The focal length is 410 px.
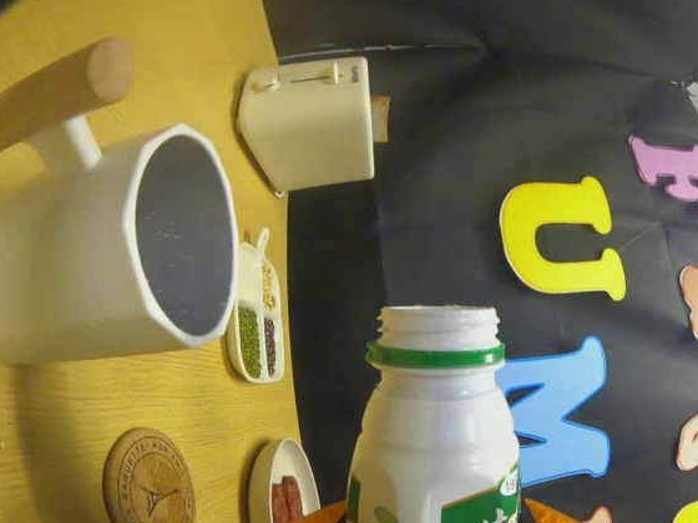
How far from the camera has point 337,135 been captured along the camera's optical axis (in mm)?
595

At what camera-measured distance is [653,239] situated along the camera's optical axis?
2.764 ft

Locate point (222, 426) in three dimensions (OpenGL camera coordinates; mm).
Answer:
(-135, -178, -367)

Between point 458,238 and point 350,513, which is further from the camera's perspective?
point 458,238

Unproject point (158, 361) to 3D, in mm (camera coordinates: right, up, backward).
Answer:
(-153, -79, -289)

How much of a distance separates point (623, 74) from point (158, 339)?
5.052 ft

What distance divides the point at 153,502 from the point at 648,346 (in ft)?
3.286

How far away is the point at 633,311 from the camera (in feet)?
2.570

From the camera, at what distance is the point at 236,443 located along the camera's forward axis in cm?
38.4

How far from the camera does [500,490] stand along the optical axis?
0.083 m

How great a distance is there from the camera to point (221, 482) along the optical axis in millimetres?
317

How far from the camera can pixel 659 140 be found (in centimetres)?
94.6

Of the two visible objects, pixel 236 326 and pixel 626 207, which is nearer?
pixel 236 326

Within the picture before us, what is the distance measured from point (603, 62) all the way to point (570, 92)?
0.245 meters

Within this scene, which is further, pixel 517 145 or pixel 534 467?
pixel 517 145

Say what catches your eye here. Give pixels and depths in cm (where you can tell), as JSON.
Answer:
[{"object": "engraved round wooden coaster", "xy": [148, 493], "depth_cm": 20.0}, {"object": "faceted white wooden-handled cup", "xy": [67, 260]}, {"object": "uncapped white plastic bottle", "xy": [434, 480], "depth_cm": 8.3}]

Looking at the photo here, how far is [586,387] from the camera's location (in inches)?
28.91

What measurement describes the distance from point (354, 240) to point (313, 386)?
361 millimetres
